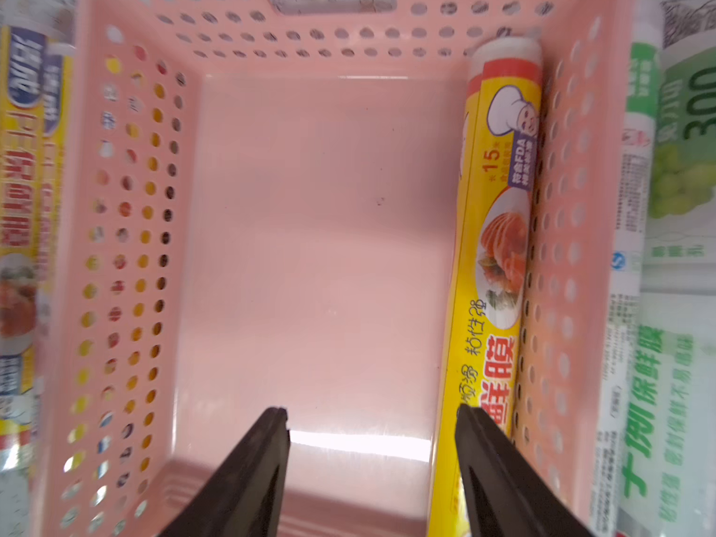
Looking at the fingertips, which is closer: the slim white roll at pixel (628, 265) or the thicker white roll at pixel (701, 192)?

the slim white roll

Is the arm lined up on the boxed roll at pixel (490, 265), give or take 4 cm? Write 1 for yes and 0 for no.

0

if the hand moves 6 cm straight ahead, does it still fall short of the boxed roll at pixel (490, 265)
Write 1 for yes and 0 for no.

1

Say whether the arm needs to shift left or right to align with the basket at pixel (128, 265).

left

